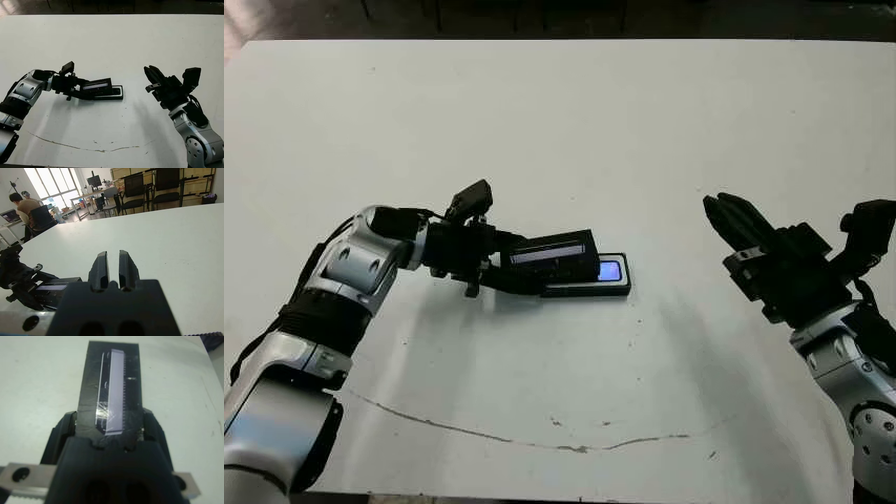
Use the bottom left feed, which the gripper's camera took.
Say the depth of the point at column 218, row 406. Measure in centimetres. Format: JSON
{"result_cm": 18.6}

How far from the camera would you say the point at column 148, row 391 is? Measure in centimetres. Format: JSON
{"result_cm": 17.3}

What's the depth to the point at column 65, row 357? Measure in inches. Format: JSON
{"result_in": 6.2}

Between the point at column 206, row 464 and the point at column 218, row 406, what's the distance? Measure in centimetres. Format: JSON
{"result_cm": 12.2}

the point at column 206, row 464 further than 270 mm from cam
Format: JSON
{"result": false}

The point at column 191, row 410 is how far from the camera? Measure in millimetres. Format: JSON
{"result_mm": 172}

